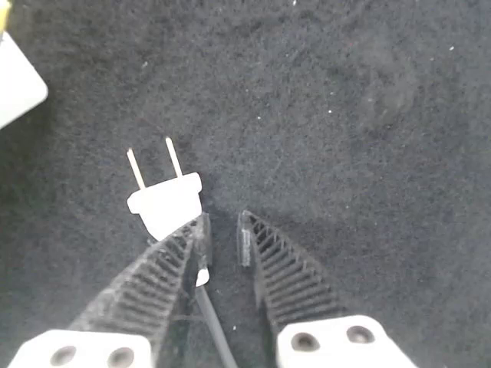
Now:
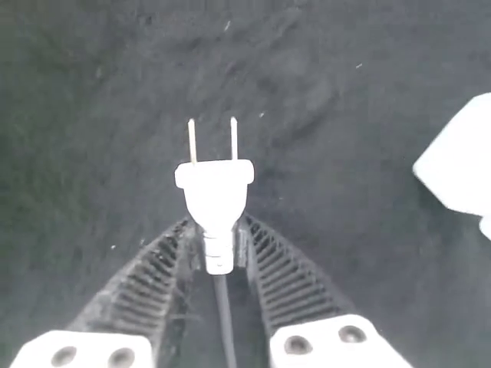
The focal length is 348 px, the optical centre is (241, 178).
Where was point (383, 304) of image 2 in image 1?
[460, 323]
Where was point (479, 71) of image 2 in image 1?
out of view
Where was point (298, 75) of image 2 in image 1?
[377, 61]
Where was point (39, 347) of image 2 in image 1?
on the gripper
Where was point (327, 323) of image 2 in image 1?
on the gripper
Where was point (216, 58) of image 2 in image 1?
[279, 44]
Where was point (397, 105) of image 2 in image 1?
out of view
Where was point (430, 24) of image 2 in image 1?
out of view
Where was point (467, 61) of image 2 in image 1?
out of view
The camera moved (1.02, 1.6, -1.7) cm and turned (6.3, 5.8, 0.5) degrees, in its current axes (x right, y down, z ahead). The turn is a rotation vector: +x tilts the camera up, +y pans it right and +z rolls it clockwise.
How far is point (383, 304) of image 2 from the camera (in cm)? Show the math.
Same point in image 1: (460, 323)
Lens distortion: small
With the camera's turn undone = (460, 323) rotated by (-6.3, -5.8, -0.5) degrees = (425, 358)
Disparity in y = 358 - 304 = 54 px
Pixels from centre = 358 - 178 = 180 px
Depth = (focal length * move down - pixels from centre * move ahead) / disparity = (348 * 1.6 - 180 * (-1.7)) / 54 = (556.8 - (-306)) / 54 = 862.8 / 54 = 16.0 cm
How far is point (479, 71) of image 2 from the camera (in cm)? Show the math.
Same point in image 1: out of view, so can't triangulate
Depth ~ 16.2 cm
